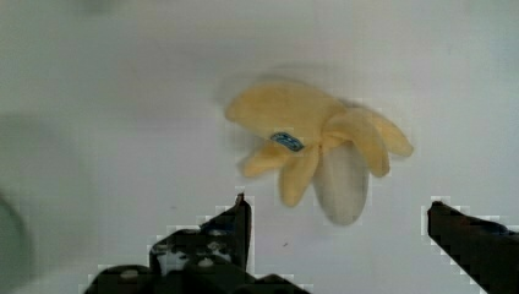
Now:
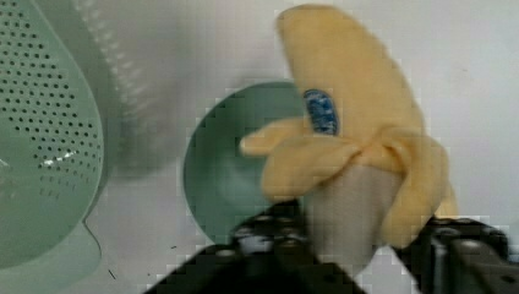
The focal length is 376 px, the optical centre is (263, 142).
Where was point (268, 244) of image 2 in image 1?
on the gripper
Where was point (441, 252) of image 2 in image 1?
on the gripper
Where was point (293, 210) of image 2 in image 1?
moved
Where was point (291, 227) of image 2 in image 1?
on the gripper
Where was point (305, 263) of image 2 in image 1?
on the gripper
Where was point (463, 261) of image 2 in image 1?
on the gripper
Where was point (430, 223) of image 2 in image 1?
on the gripper
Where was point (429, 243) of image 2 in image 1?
on the gripper
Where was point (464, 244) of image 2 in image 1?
on the gripper
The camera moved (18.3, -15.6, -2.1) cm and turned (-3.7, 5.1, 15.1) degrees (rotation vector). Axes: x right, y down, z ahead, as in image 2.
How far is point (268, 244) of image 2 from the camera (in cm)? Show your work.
Same point in image 1: it moves with the camera, so can't triangulate
Depth by eye ≈ 11.6 cm
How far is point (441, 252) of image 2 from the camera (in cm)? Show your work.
Same point in image 1: it moves with the camera, so can't triangulate
Depth by eye ≈ 12.6 cm
